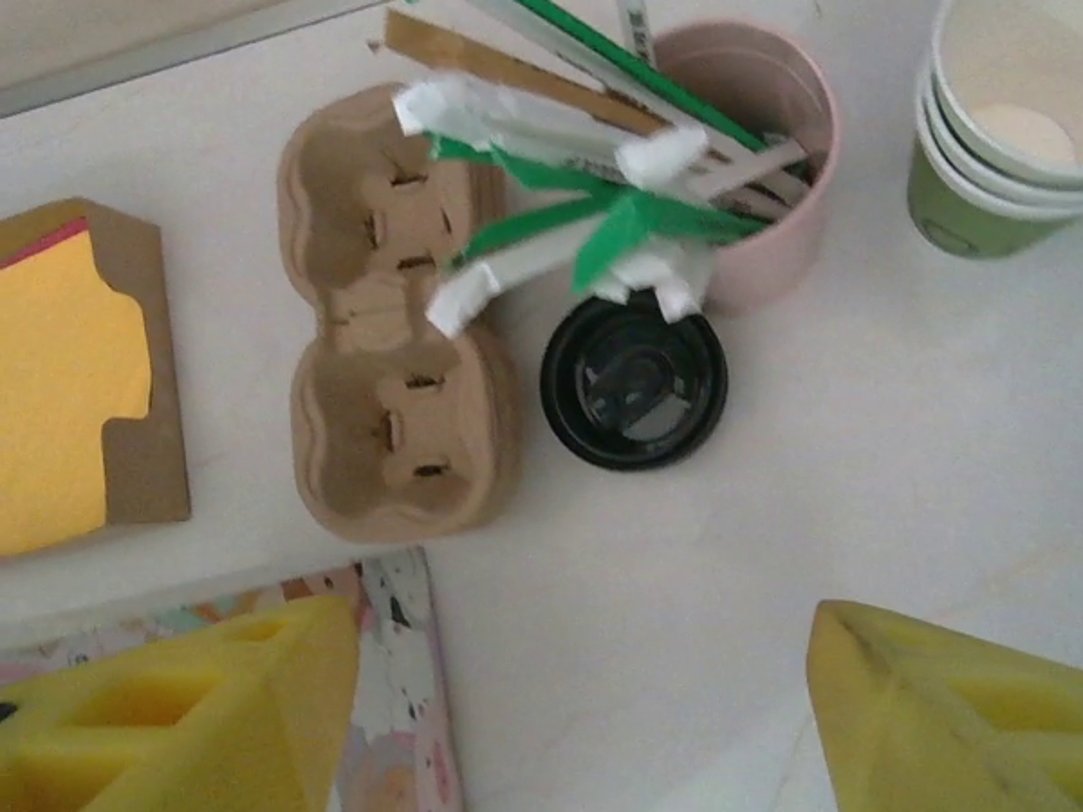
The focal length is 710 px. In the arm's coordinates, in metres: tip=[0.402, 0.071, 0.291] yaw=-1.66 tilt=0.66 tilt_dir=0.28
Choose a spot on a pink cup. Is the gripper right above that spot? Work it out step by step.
Pink cup: at (748, 71)
Where the gripper would land: (728, 522)
Error right in the picture: about 0.019 m
Error up in the picture: about 0.190 m
Picture right, in the arm's axes = (cos(yaw), sin(yaw)) = (cos(-1.66), sin(-1.66)) = (-0.089, -0.996)
Picture up, in the arm's axes = (-sin(yaw), cos(yaw)) = (0.996, -0.089)
Move = error right * picture right + error up * picture up = 0.019 * (-0.089, -0.996) + 0.190 * (0.996, -0.089) = (0.188, -0.036) m
New position = tip + move = (0.402, 0.071) + (0.188, -0.036) = (0.590, 0.035) m
Distance to move = sqrt(0.188^2 + (-0.036)^2) = 0.191 m
Lined up (within 0.02 m)? 0.191 >= 0.02, so no
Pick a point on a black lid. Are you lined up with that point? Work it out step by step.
Black lid: at (632, 383)
Where the gripper would land: (728, 522)
Error right in the picture: about -0.043 m
Error up in the picture: about 0.069 m
Picture right, in the arm's axes = (cos(yaw), sin(yaw)) = (cos(-1.66), sin(-1.66)) = (-0.089, -0.996)
Picture up, in the arm's axes = (-sin(yaw), cos(yaw)) = (0.996, -0.089)
Move = error right * picture right + error up * picture up = -0.043 * (-0.089, -0.996) + 0.069 * (0.996, -0.089) = (0.073, 0.037) m
New position = tip + move = (0.402, 0.071) + (0.073, 0.037) = (0.475, 0.108) m
Distance to move = sqrt(0.073^2 + 0.037^2) = 0.082 m
Lined up (within 0.02 m)? 0.082 >= 0.02, so no
